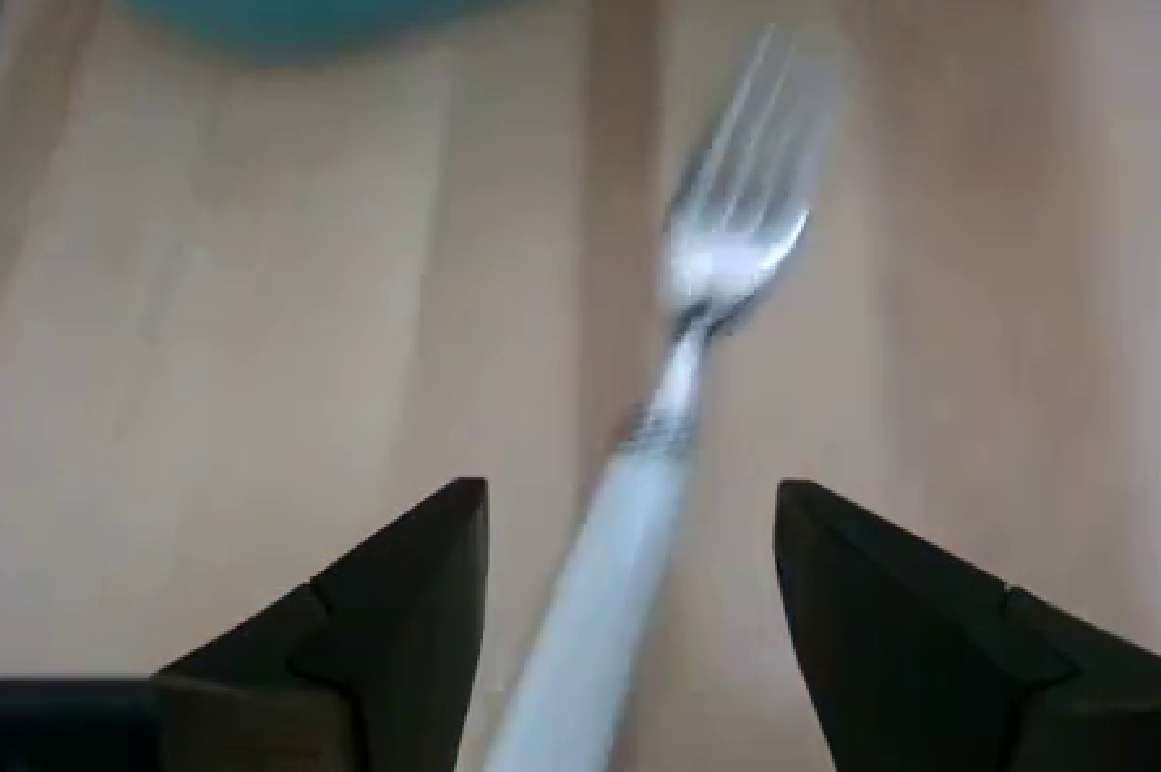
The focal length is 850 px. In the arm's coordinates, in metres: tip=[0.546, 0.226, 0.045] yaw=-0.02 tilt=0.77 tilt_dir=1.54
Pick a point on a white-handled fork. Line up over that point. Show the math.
White-handled fork: pixel (656, 462)
Going straight down, the gripper lands at: (615, 555)
Gap right in the picture: about 0.007 m
Gap up in the picture: about 0.015 m
Picture right, in the arm's axes = (cos(yaw), sin(yaw)) = (cos(-0.02), sin(-0.02)) = (1.000, -0.020)
Picture up, in the arm's axes = (-sin(yaw), cos(yaw)) = (0.020, 1.000)
Move = gap right * picture right + gap up * picture up = 0.007 * (1.000, -0.020) + 0.015 * (0.020, 1.000) = (0.007, 0.015) m
New position = tip + move = (0.546, 0.226) + (0.007, 0.015) = (0.553, 0.241) m
Distance to move = sqrt(0.007^2 + 0.015^2) = 0.017 m
Already lined up (within 0.02 m)? 0.017 < 0.02, so yes
